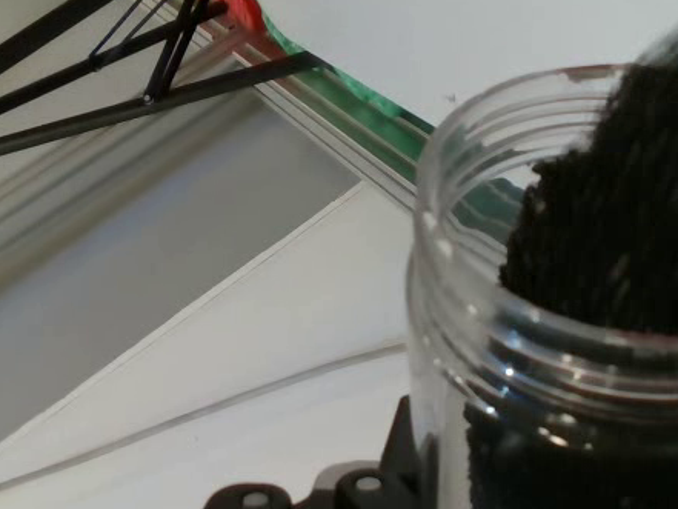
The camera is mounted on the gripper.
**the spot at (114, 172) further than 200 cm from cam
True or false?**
false

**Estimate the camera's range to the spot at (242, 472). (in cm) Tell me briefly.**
The camera sees the spot at (242, 472) at a depth of 74.3 cm.

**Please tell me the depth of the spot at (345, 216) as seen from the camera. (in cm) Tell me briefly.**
The spot at (345, 216) lies at roughly 91.5 cm from the camera.

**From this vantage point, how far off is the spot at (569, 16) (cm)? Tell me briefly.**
From the viewpoint of this photo, the spot at (569, 16) is 39.3 cm away.

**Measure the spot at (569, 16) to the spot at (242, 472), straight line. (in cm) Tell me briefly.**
From the spot at (569, 16) to the spot at (242, 472) it is 47.8 cm.

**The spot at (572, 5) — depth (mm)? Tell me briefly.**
From the lens, the spot at (572, 5) is about 386 mm away.

